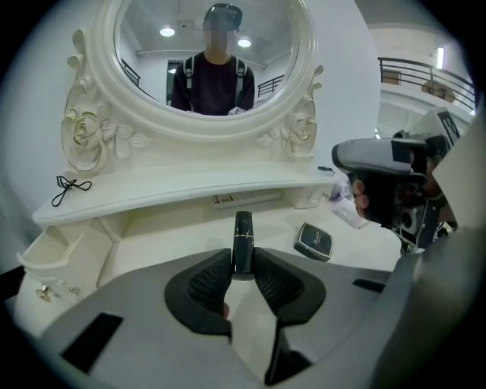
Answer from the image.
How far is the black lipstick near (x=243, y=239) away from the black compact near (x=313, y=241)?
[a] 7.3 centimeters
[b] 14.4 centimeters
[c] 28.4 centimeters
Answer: b
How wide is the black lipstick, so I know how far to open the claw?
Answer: 1.9 centimeters.
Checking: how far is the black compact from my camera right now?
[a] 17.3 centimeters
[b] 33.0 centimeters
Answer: a
